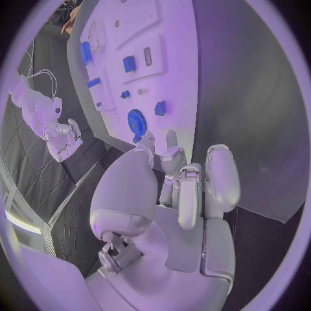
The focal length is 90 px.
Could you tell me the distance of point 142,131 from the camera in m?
0.218

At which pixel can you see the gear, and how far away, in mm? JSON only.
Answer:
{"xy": [136, 120], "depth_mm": 198}

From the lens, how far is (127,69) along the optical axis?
12.1 centimetres

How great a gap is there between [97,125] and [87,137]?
2.719ft

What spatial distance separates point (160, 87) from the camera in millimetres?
139

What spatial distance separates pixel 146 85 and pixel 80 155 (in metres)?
1.335

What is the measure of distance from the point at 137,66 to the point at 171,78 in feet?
0.219

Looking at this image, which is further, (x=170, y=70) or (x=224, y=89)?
(x=170, y=70)

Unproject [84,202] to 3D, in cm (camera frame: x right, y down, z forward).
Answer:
(-78.9, 39.9, 70.1)

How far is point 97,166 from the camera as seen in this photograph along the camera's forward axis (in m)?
1.031

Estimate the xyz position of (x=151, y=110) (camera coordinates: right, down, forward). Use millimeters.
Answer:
(-11, -78, 179)

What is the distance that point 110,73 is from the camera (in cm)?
17.4

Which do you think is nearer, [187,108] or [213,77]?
[213,77]

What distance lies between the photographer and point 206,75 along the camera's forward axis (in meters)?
0.093

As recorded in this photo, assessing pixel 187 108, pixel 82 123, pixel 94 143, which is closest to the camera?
pixel 187 108

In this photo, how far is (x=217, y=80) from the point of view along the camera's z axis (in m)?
0.088

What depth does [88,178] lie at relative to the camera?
92.3 centimetres

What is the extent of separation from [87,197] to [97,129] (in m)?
0.661
